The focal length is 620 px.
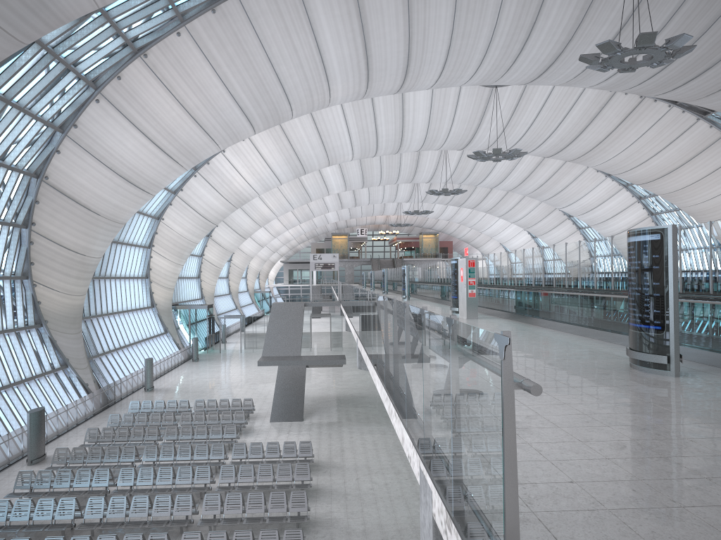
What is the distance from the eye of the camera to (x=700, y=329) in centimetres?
900

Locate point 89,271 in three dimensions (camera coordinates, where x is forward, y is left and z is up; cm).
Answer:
(3128, 1356, -9)

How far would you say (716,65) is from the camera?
30.6 m

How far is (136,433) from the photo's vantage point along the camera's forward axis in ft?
74.7

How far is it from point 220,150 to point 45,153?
9.32 m

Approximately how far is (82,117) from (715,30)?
27968 mm

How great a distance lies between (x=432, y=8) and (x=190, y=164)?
1424 cm

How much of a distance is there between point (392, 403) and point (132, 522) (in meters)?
11.6

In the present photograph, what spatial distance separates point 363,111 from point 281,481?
30.5m

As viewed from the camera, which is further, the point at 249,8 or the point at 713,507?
the point at 249,8

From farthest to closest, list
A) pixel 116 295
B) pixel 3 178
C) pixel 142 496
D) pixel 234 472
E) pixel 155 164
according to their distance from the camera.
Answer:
pixel 116 295 > pixel 155 164 > pixel 3 178 > pixel 234 472 > pixel 142 496

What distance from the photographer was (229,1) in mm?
24075

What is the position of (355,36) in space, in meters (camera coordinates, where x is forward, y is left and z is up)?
(27.24, 0.23, 10.18)

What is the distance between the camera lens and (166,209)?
44.6 metres

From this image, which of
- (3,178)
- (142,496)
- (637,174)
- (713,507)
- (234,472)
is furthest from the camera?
(637,174)

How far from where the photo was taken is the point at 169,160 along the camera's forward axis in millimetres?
29926

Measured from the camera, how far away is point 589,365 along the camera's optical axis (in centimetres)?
878

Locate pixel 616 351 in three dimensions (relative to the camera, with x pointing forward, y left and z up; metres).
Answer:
(10.33, -4.24, -1.35)

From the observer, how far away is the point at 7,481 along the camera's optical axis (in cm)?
1952

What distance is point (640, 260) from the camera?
814cm

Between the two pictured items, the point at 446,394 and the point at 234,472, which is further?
the point at 234,472

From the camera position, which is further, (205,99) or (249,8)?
(205,99)

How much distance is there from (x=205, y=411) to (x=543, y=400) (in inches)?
929
